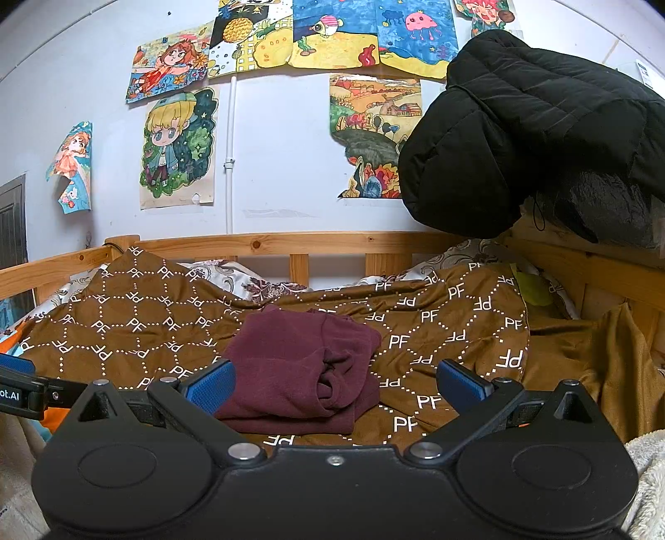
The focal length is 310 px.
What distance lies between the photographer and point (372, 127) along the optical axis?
0.764 metres

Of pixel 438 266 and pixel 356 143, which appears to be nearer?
pixel 438 266

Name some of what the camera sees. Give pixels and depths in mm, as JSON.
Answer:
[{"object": "blanket", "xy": [437, 332], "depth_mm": 504}]

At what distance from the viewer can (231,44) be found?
67.9 cm

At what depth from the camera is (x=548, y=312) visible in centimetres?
45.2

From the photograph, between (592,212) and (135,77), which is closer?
(592,212)

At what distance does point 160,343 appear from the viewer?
498 mm

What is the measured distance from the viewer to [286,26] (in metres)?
0.673

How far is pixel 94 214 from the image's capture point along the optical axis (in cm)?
79.8

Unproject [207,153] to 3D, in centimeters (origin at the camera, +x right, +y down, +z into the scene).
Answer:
(-36.8, -38.2, 77.4)

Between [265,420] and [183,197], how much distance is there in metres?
0.722

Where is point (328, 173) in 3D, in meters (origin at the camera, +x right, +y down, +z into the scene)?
(-0.021, -0.305, 0.796)

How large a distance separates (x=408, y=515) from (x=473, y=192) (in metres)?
0.529

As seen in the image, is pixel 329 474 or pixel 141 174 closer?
pixel 329 474

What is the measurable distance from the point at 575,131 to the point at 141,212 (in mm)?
1052

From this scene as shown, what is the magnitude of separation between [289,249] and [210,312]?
0.260 metres

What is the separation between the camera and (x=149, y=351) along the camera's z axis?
0.458 metres

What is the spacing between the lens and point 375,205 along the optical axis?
2.668 feet
